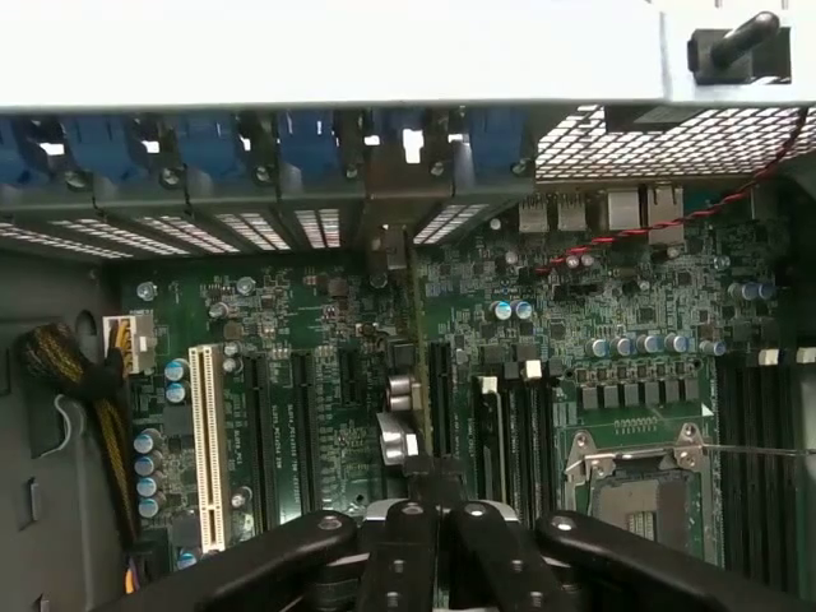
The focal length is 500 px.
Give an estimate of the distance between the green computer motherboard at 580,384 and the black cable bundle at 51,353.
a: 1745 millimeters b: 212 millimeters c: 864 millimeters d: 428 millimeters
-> b
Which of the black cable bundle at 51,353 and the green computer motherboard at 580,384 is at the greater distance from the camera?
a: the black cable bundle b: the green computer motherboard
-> b
